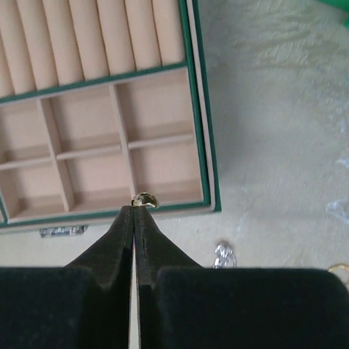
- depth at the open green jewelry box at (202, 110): 18.7 cm
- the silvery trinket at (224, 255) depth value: 28.1 cm
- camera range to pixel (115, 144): 20.7 cm
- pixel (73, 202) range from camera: 22.2 cm
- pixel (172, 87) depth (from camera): 19.9 cm
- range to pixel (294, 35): 23.0 cm
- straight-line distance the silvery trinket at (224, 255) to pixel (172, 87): 15.6 cm
